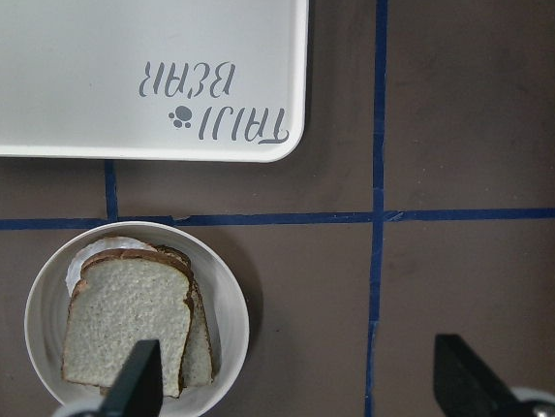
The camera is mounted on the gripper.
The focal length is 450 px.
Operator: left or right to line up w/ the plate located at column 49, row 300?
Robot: Left
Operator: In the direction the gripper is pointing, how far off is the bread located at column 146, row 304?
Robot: 8.7 in
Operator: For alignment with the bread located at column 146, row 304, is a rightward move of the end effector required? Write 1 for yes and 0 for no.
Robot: 0
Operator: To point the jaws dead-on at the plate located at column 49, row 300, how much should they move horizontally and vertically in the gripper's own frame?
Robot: 8.3 in to the left, 2.9 in down
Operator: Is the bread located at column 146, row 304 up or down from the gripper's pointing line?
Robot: Down
